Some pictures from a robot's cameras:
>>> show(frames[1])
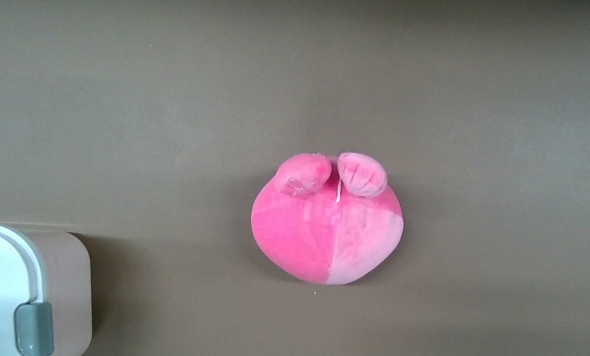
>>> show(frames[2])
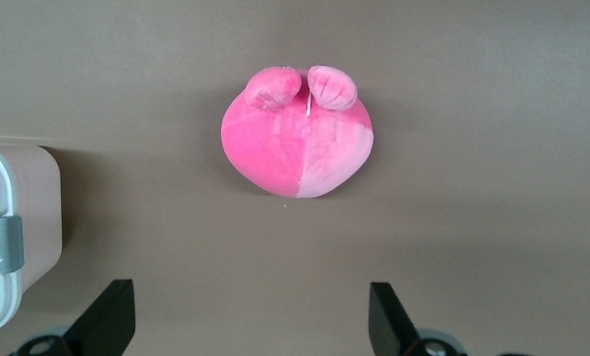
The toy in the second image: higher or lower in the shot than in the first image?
higher
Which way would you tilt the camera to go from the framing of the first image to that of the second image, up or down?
down
